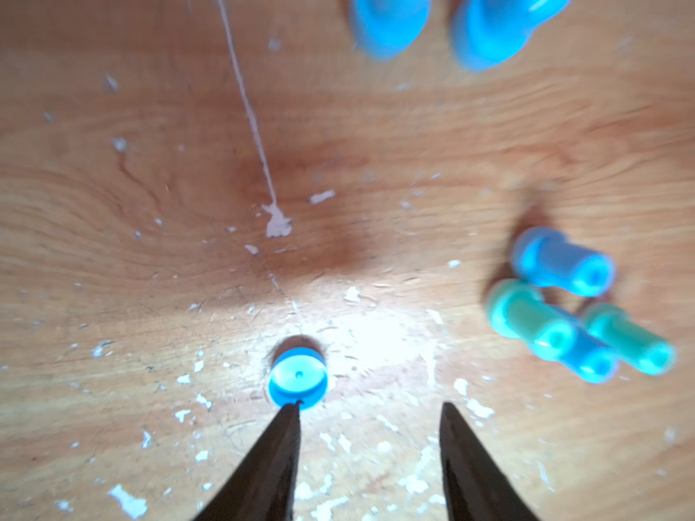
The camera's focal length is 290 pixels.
Q1. Which is further off, the flat blue stamp cap at (298,378) or the surface at (373,460)?
A1. The surface at (373,460).

Q2. Which is further off, the surface at (486,367) or the surface at (41,295)?
A2. The surface at (486,367).

Q3. The surface at (103,34) and the surface at (333,374): which one is nearer to the camera?
A3. The surface at (103,34).

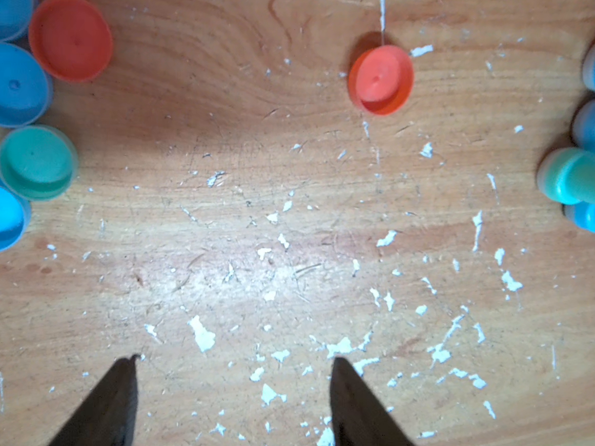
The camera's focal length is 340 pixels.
Q4. Which is further off, the surface at (330,272) or the surface at (137,140)?
A4. The surface at (330,272).

Q5. Which is further off, the surface at (385,354) or the surface at (152,96)?
A5. The surface at (385,354).

Q6. The surface at (412,319) and the surface at (148,129): which one is nearer to the camera?
A6. The surface at (148,129).

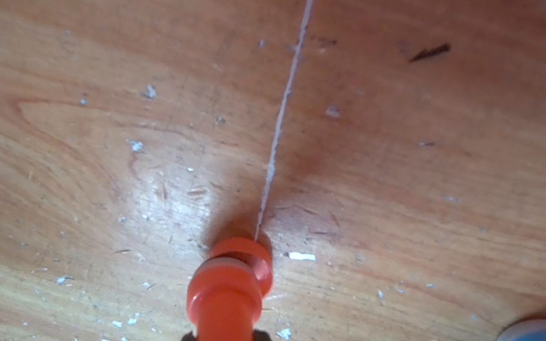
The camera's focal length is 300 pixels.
Q7. Which is further off, the surface at (442,1) or the surface at (5,239)?
A7. The surface at (5,239).

